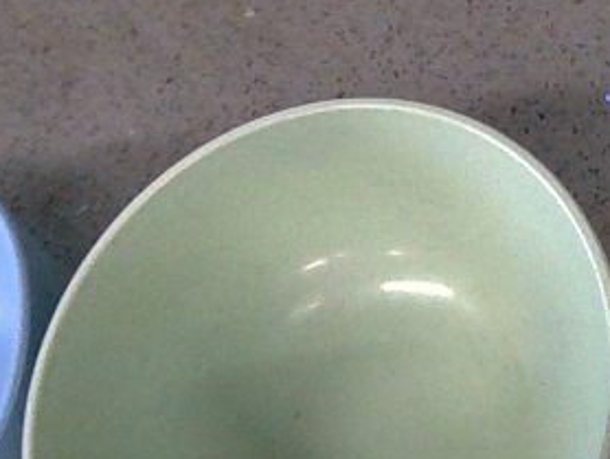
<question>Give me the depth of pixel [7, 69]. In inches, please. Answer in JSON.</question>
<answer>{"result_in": 14.3}</answer>
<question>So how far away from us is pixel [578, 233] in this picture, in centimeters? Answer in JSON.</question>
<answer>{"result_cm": 16.2}</answer>
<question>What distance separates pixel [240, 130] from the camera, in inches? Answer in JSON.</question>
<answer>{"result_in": 8.4}</answer>
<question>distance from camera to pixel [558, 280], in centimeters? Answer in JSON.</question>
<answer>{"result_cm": 17.5}</answer>
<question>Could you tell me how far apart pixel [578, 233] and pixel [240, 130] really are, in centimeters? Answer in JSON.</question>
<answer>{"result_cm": 8.6}</answer>
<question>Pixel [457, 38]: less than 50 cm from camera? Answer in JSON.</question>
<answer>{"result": true}</answer>
